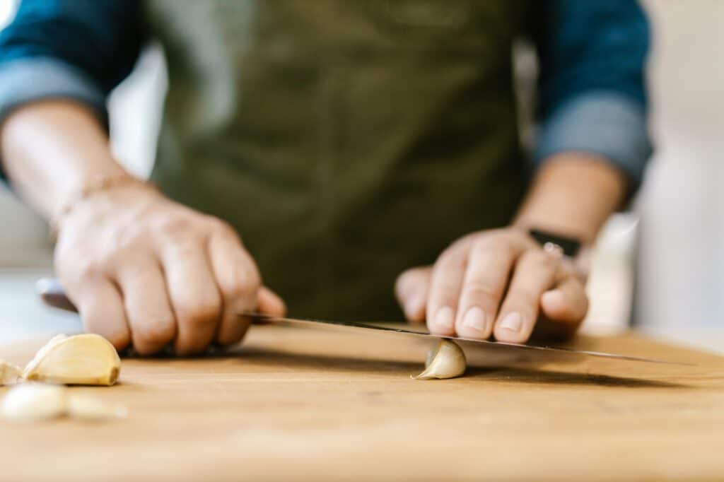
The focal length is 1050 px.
<question>distance from camera to the gold bracelet at (x=90, y=191)? (in cm) Number only.</question>
<answer>58.5</answer>
<question>From the camera, how far is the black watch at (x=558, y=241)? (in cm) Number only.</question>
<answer>62.7</answer>
<question>Which is the more distant of the point at (x=223, y=163) and the kitchen knife at (x=66, y=304)?</question>
<answer>point at (x=223, y=163)</answer>
<question>Is the point at (x=307, y=20) nearer the camera than the peeled garlic clove at (x=76, y=361), or is it the reverse?</question>
<answer>peeled garlic clove at (x=76, y=361)</answer>
<question>Find the depth of the point at (x=6, y=47). (in cm) Number only.</question>
<answer>70.9</answer>
<question>What is the distance between the camera and the point at (x=396, y=0)? (in cm) Number only.</question>
<answer>76.7</answer>
